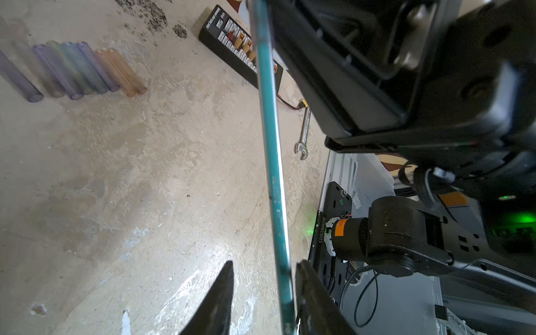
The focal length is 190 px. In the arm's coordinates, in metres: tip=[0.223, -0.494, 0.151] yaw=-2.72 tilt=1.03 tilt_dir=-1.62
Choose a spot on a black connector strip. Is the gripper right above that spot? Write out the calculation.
Black connector strip: at (238, 43)
Where the gripper would land: (266, 272)
Offset right in the picture ≈ 0.021 m, after correcting for the viewing angle (in raw pixels, the point is left of the landing spot)
Offset up in the picture ≈ 0.288 m
Picture right, in the arm's axes = (cos(yaw), sin(yaw)) = (cos(-2.72), sin(-2.72)) = (-0.912, -0.409)
Picture up, in the arm's axes = (-sin(yaw), cos(yaw)) = (0.409, -0.912)
Move = offset right × picture right + offset up × picture up = 0.021 × (-0.912, -0.409) + 0.288 × (0.409, -0.912) = (0.099, -0.271) m
Target = tip + move = (0.223, -0.494) + (0.099, -0.271) = (0.322, -0.765) m
Distance to move = √(0.099² + (-0.271)²) = 0.289 m
Lined up (within 0.02 m)? 0.289 ≥ 0.02, so no
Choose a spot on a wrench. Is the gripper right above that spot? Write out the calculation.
Wrench: at (303, 136)
Where the gripper would land: (266, 272)
Offset right in the picture ≈ 0.181 m
Offset up in the picture ≈ 0.201 m
Picture right, in the arm's axes = (cos(yaw), sin(yaw)) = (cos(-2.72), sin(-2.72)) = (-0.912, -0.409)
Picture up, in the arm's axes = (-sin(yaw), cos(yaw)) = (0.409, -0.912)
Move = offset right × picture right + offset up × picture up = 0.181 × (-0.912, -0.409) + 0.201 × (0.409, -0.912) = (-0.083, -0.257) m
Target = tip + move = (0.223, -0.494) + (-0.083, -0.257) = (0.140, -0.751) m
Distance to move = √((-0.083)² + (-0.257)²) = 0.270 m
Lined up (within 0.02 m)? 0.270 ≥ 0.02, so no
